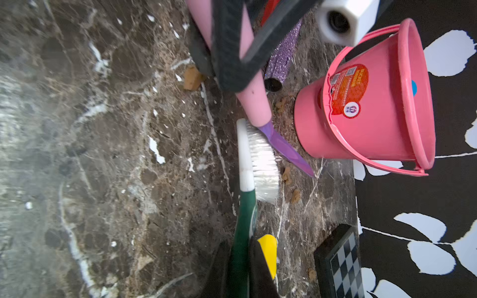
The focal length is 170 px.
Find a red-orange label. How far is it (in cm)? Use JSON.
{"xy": [348, 82], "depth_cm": 26.1}
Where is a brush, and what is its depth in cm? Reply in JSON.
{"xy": [257, 164], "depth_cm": 12.3}
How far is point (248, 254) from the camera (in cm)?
8.3
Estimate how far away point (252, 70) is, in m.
0.084
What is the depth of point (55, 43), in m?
0.152
